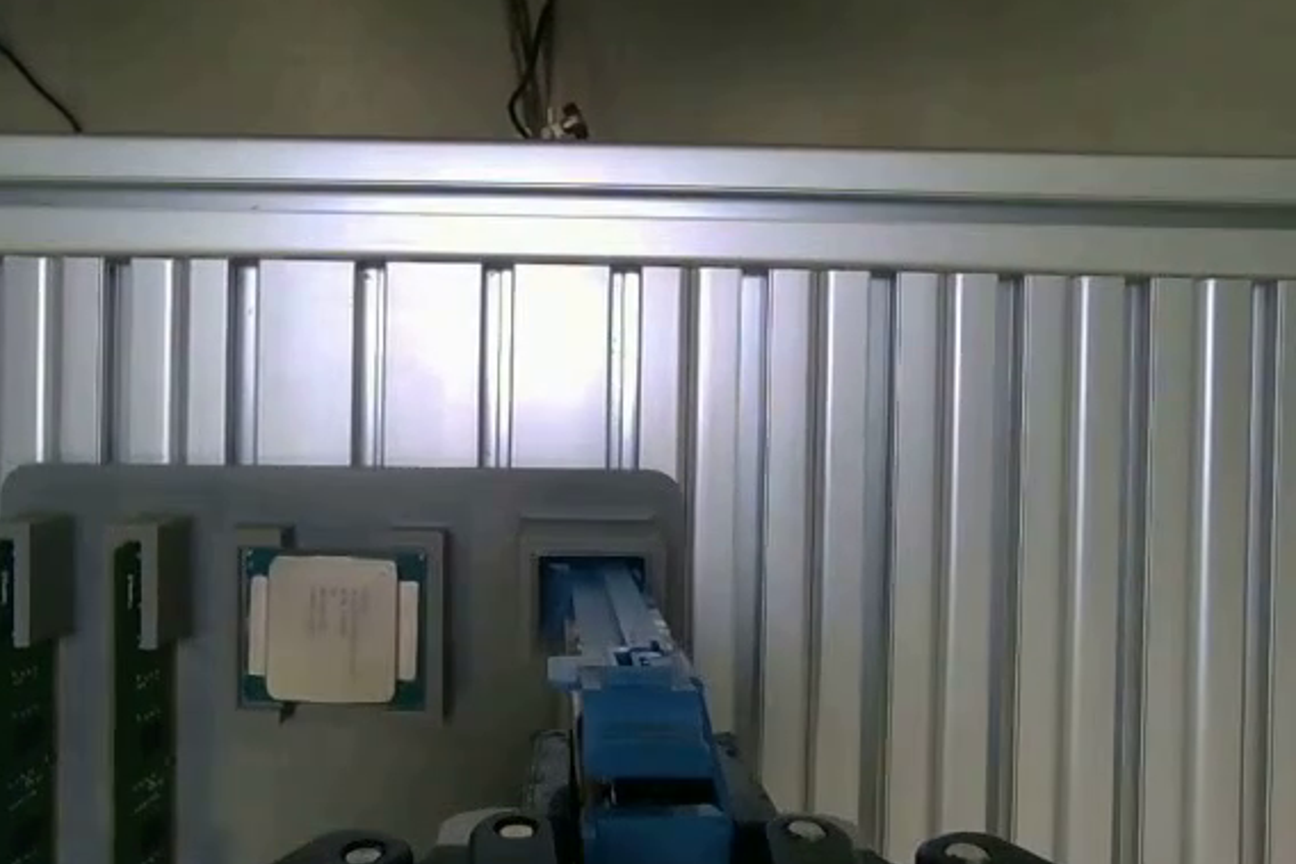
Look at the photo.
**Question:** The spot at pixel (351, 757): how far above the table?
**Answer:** 0.0 cm.

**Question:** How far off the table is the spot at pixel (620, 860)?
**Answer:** 16.3 cm.

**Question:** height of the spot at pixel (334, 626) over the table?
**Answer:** 1.7 cm.

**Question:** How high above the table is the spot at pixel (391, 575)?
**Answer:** 1.5 cm.

